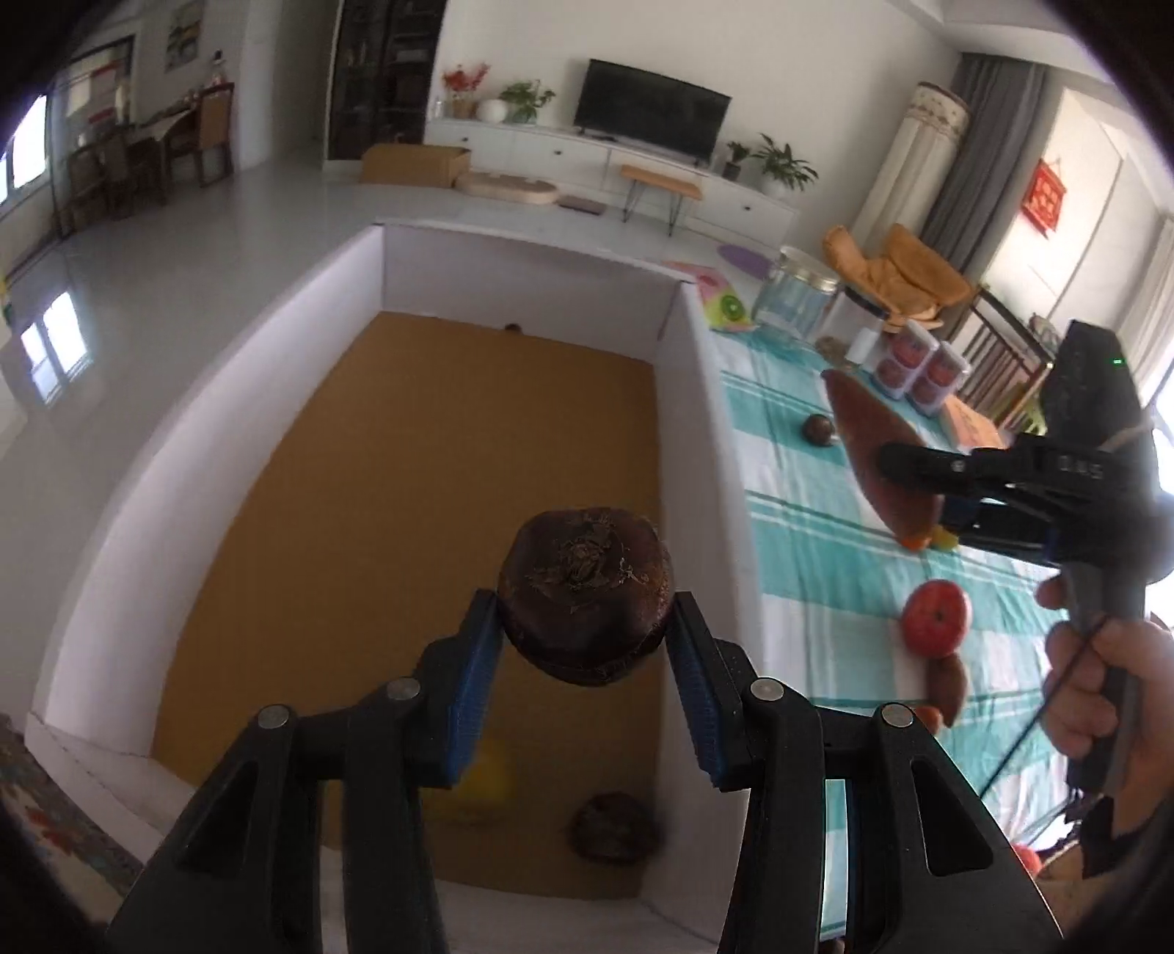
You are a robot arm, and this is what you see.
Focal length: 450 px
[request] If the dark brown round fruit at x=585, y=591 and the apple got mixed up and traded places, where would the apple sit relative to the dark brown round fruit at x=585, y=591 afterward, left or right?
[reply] left
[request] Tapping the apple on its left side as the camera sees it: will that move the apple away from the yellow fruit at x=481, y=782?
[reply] yes
